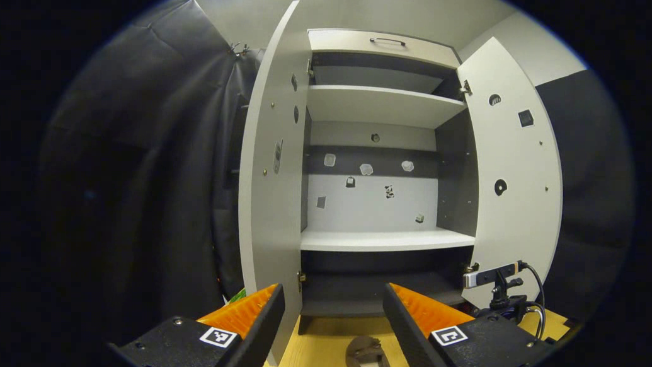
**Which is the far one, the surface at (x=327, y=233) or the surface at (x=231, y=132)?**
the surface at (x=231, y=132)

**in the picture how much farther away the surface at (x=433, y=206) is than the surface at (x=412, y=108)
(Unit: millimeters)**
133 mm

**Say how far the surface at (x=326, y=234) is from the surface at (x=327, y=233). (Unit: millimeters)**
28 mm

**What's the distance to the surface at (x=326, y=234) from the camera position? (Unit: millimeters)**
578 mm

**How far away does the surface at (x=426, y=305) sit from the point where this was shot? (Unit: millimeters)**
92 mm

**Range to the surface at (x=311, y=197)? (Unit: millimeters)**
692 mm

